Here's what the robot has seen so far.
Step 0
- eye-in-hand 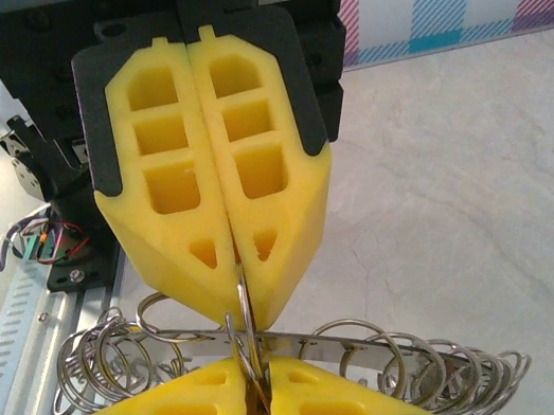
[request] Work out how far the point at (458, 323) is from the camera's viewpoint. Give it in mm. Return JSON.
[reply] {"value_mm": 333}
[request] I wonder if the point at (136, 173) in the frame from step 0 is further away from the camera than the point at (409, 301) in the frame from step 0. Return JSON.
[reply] {"value": false}
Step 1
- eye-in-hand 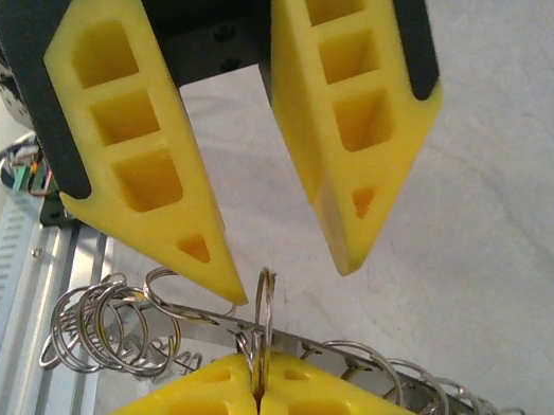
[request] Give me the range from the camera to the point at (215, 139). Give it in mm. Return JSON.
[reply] {"value_mm": 449}
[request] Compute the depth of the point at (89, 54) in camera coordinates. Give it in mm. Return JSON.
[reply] {"value_mm": 76}
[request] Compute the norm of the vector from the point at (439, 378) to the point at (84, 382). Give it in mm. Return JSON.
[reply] {"value_mm": 261}
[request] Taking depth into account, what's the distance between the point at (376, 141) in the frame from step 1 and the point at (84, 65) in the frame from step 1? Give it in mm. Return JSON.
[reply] {"value_mm": 59}
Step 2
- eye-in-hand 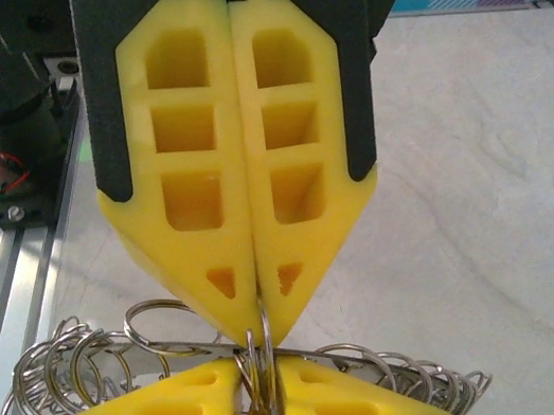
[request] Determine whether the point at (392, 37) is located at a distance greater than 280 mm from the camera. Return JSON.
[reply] {"value": true}
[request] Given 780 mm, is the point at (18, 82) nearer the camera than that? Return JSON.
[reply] {"value": true}
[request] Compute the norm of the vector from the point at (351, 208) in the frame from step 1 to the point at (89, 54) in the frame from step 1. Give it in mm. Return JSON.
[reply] {"value_mm": 57}
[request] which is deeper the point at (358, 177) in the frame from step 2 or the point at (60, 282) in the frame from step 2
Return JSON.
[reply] {"value": "point at (60, 282) in the frame from step 2"}
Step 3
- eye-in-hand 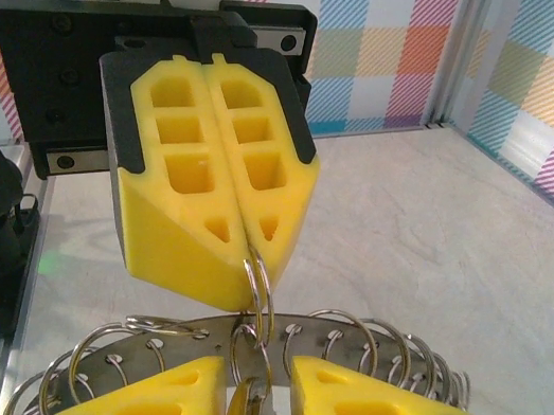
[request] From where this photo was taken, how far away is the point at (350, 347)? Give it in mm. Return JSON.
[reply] {"value_mm": 112}
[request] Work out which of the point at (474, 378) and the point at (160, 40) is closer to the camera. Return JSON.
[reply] {"value": "point at (160, 40)"}
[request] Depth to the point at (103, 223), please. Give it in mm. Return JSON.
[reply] {"value_mm": 525}
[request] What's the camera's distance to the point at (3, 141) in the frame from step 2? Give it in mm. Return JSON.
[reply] {"value_mm": 375}
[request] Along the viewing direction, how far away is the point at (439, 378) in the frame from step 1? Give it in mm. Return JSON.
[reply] {"value_mm": 288}
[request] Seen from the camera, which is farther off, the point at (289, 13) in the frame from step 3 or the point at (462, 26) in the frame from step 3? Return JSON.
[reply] {"value": "point at (462, 26) in the frame from step 3"}
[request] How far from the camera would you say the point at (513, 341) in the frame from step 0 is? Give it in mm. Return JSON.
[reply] {"value_mm": 317}
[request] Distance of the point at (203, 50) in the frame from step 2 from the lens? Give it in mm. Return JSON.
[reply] {"value_mm": 71}
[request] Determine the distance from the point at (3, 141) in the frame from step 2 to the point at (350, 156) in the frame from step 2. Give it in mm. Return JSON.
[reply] {"value_mm": 405}
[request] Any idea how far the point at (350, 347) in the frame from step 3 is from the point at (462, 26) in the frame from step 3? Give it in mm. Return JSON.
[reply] {"value_mm": 831}
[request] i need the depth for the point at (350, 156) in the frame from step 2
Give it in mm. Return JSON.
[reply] {"value_mm": 77}
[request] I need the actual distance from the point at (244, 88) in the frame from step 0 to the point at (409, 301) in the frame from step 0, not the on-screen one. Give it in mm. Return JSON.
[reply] {"value_mm": 300}
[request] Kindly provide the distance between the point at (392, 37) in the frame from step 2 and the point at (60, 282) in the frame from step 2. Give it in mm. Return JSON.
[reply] {"value_mm": 528}
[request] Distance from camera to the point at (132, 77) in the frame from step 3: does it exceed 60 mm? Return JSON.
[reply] {"value": true}
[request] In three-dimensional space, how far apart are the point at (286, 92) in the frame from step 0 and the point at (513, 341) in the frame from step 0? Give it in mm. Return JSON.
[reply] {"value_mm": 311}
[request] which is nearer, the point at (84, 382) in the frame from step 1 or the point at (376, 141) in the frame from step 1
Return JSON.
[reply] {"value": "point at (376, 141) in the frame from step 1"}
